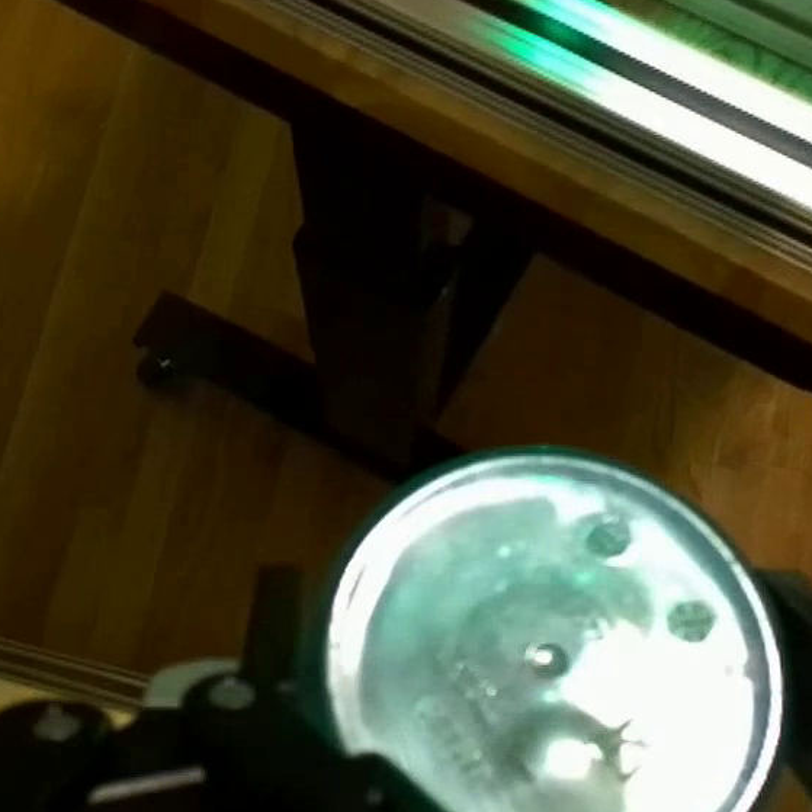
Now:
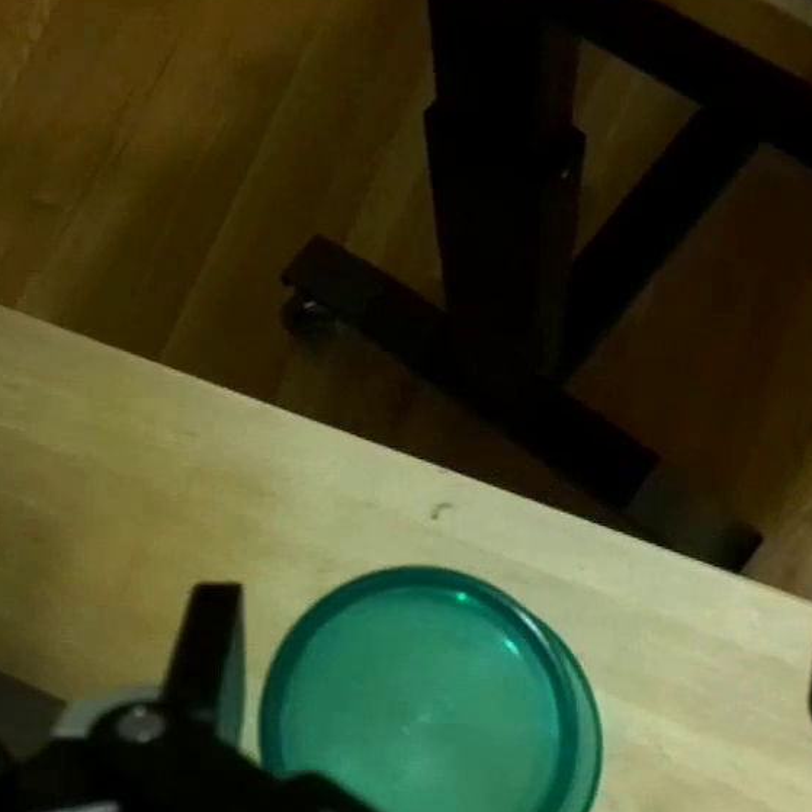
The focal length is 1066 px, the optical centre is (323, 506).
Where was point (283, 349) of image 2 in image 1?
[144, 405]
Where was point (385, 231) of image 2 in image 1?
[230, 276]
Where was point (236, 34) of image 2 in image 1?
[41, 69]
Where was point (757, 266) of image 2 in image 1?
hidden
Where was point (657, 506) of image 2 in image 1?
hidden
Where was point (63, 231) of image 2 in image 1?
out of view
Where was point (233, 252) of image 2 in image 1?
[73, 307]
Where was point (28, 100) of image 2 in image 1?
out of view
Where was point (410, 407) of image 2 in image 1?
[281, 453]
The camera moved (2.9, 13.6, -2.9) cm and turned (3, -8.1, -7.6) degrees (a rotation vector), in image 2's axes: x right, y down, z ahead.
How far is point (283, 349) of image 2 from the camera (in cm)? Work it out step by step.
Same point in image 1: (144, 405)
Lens distortion: small
Corrected for the turn = (144, 405) rotated by (-3, 8.1, 7.6) degrees = (307, 449)
Parallax in y = 449 - 349 = 100 px
Pixels from centre = 449 - 506 = -57 px
Depth = (focal length · move down - pixels from centre · move ahead) / parallax = (1066 · 13.6 - (-57) · (-2.9)) / 100 = (14497.6 - 165.3) / 100 = 14332.3 / 100 = 143.3 cm
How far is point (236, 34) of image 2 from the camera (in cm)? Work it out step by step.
Same point in image 1: (41, 69)
Lens distortion: small
Corrected for the turn = (41, 69) rotated by (-3, 8.1, 7.6) degrees = (255, 120)
Parallax in y = 120 - 34 = 86 px
Pixels from centre = 120 - 506 = -386 px
Depth = (focal length · move down - pixels from centre · move ahead) / parallax = (1066 · 13.6 - (-386) · (-2.9)) / 86 = (14497.6 - 1119.4) / 86 = 13378.2 / 86 = 155.6 cm
